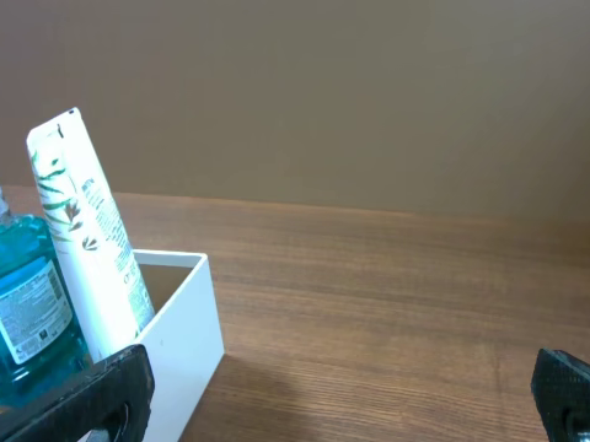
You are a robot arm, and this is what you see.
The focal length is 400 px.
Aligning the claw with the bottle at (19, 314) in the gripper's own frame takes 23.2cm to the left and 10.3cm down.
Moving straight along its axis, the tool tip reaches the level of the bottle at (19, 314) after 14.8cm.
